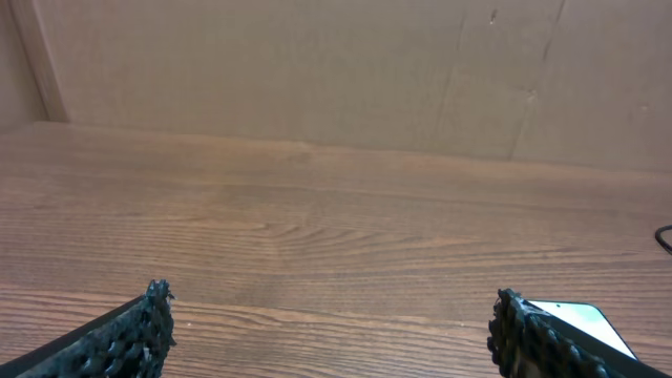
1. How big a vertical shift, in the tool frame, aims the gripper at the phone seen at 580,314?
Down: 0.164 meters.
2. what depth is the phone seen at 580,314 at
About 0.305 meters.
3. Relative to my fingertips, how far to the side is the phone seen at 580,314?
Right: 0.220 meters.
